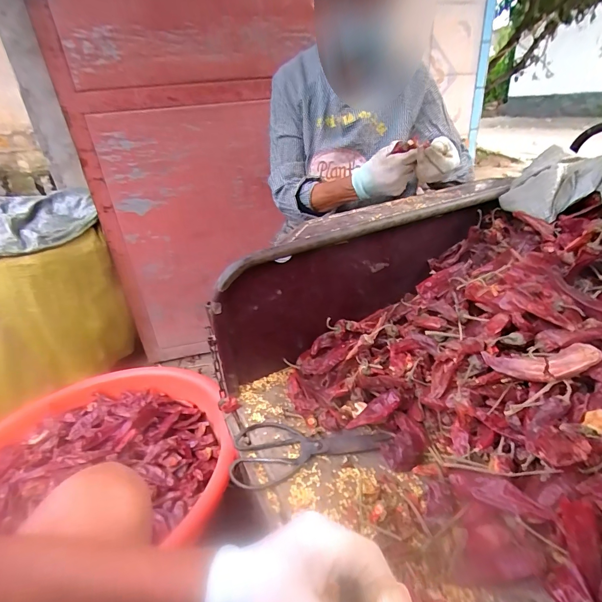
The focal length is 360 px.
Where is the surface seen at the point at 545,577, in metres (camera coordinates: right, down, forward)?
(0.218, 0.246, 0.323)

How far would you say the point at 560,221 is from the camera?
1.776ft

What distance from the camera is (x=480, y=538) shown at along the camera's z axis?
0.358 meters

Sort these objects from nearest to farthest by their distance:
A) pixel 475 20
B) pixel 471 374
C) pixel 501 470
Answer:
pixel 501 470, pixel 471 374, pixel 475 20

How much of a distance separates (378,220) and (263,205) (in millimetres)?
663

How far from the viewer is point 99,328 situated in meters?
1.101

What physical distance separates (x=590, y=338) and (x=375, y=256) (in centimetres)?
31.1

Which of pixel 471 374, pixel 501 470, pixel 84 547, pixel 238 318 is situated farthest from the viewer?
pixel 238 318

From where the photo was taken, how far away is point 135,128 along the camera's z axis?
95.9cm

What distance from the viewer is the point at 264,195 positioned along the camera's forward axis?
1129 millimetres

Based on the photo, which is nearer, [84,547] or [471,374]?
[84,547]

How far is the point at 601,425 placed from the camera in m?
0.311

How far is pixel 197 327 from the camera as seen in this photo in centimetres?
128.5

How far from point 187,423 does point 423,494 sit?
0.597 meters

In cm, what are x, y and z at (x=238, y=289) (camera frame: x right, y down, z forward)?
(-8.9, -1.6, 51.2)

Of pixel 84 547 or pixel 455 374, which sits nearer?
pixel 84 547

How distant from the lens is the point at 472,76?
5.815ft

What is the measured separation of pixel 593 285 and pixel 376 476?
0.351 m

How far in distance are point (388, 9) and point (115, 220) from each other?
930 millimetres

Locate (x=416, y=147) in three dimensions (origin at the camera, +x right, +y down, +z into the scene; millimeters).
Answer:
(201, -267, 632)

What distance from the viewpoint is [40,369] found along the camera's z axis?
1067mm

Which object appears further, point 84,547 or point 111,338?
point 111,338

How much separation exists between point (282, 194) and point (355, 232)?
0.337 meters
